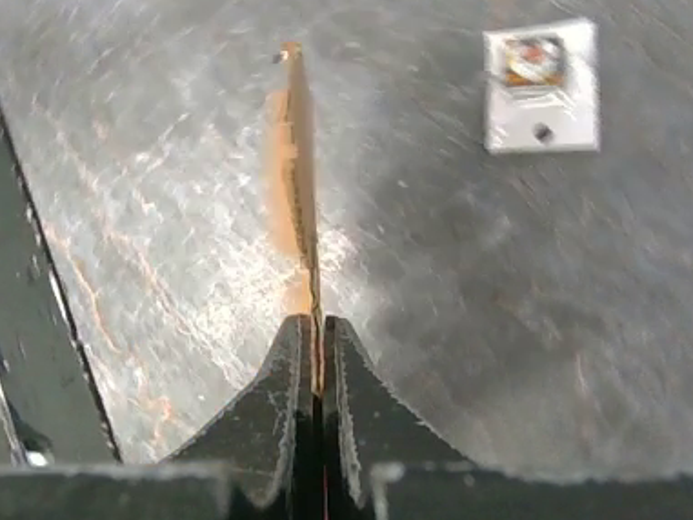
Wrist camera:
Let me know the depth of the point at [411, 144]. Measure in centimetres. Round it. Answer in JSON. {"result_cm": 37}
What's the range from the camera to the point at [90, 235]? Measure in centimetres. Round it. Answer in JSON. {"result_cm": 44}
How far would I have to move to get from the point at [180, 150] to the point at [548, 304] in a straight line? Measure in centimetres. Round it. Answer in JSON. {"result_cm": 23}
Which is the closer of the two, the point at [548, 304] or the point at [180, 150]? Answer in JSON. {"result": "point at [548, 304]"}
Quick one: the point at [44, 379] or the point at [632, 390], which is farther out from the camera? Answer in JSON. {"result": "point at [44, 379]"}
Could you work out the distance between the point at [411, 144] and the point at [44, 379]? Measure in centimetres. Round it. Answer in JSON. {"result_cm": 27}
